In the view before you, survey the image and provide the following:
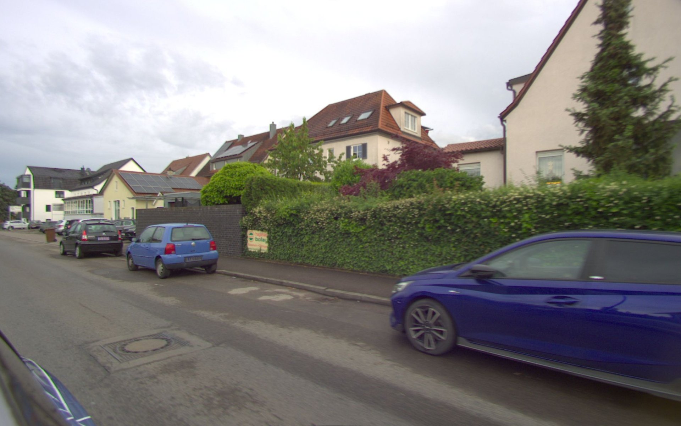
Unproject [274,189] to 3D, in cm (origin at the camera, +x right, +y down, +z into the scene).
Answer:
(-219, -81, 1279)

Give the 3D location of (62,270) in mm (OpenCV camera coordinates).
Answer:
(-8934, 1856, 11575)

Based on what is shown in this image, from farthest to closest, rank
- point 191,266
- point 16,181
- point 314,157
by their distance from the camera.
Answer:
point 16,181 > point 314,157 > point 191,266

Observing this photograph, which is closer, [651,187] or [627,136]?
[651,187]

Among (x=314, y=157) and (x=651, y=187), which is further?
(x=314, y=157)

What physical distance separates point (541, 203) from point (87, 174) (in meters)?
93.4

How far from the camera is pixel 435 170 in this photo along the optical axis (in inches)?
387

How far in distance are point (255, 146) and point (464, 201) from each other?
39.1 metres

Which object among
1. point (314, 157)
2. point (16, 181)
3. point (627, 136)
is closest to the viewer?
point (627, 136)

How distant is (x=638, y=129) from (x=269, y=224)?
971cm

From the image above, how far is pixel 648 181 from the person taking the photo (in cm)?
578

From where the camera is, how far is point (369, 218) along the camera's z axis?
9055mm

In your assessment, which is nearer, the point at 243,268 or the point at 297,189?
the point at 243,268

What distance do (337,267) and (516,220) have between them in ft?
15.9

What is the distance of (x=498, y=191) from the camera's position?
286 inches

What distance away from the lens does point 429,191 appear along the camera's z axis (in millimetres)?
8553

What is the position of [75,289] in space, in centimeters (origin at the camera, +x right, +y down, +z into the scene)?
(-605, 175, 823)

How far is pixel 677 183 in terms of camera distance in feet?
17.4

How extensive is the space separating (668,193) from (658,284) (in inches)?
144

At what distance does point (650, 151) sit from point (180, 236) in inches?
441

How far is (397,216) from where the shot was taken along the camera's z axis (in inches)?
343

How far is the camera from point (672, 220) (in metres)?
5.33

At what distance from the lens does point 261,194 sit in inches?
491
